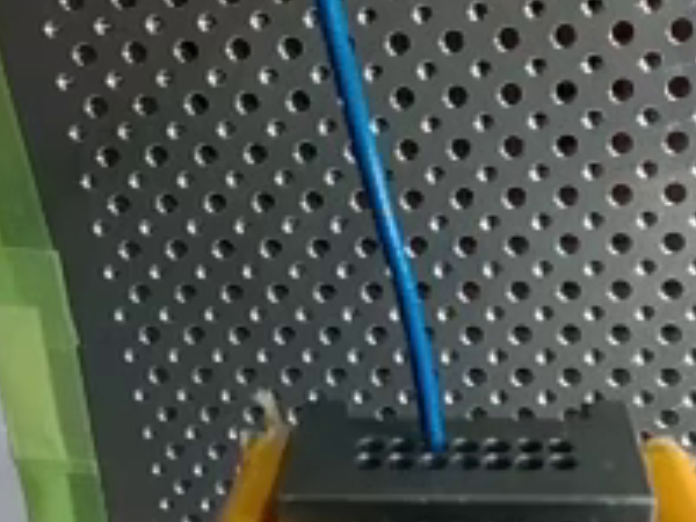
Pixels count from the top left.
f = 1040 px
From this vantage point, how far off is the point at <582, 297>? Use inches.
Approx. 16.2 in.
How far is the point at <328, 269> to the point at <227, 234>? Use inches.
Approx. 1.7 in.
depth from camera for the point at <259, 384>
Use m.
Approx. 0.460 m.
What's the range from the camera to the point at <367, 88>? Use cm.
Approx. 39.5 cm.
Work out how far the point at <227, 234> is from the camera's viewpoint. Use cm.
Approx. 43.3 cm.
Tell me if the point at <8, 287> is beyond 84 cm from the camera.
No.
